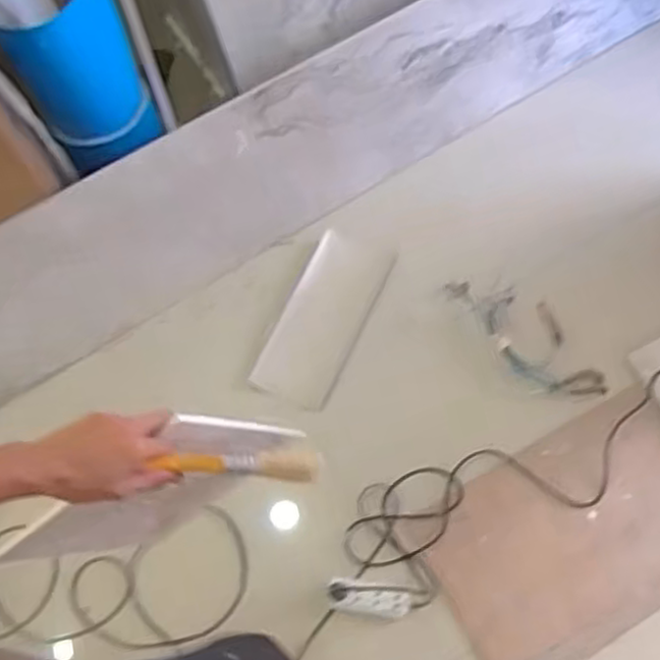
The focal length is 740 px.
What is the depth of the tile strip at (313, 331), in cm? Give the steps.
Edges: (362, 240), (280, 402)
True span ≈ 38.9 cm
Span in pixels = √((362 − 280)² + (402 − 240)²) = 182 px
Depth = focal length × true span ÷ span in pixels = 740 × 38.9 ÷ 182 = 158.2 cm
